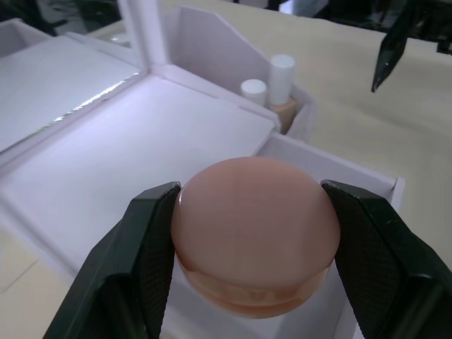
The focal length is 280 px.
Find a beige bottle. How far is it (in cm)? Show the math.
Position in the image: (255, 226)
Opposite edges: (178, 200), (326, 269)
Apparent size = √((326 − 178)² + (269 − 200)²) = 163 px
Real size ≈ 5.0 cm
Depth = focal length × real size / apparent size = 280 × 5.0 / 163 = 8.6 cm
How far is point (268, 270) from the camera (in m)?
0.076
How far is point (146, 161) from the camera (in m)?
0.191
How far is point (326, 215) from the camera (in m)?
0.088
